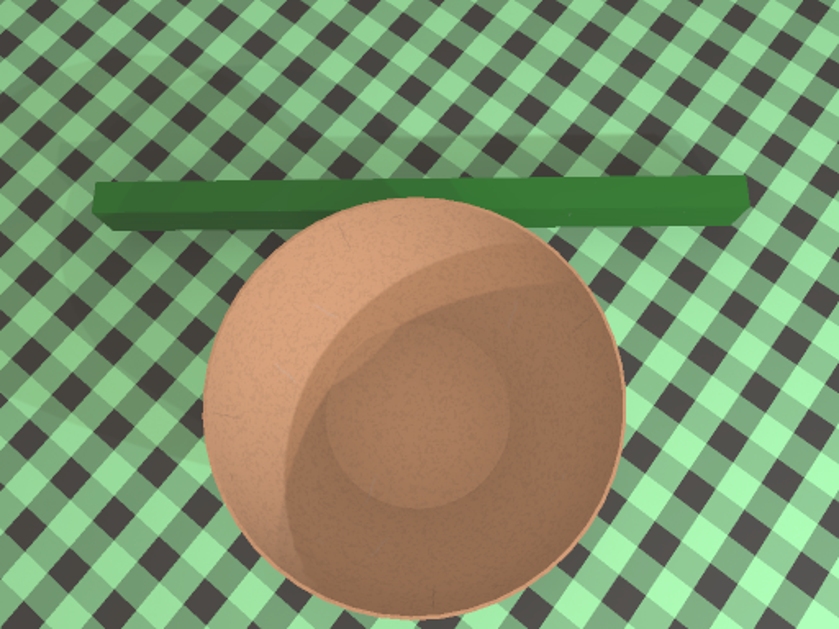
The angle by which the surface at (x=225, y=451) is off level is 73 degrees.
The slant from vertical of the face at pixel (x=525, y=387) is 37 degrees.
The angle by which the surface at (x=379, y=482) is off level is 0 degrees.
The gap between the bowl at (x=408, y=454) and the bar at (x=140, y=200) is 2.5 cm.
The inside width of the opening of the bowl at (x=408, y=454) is 12.2 cm.
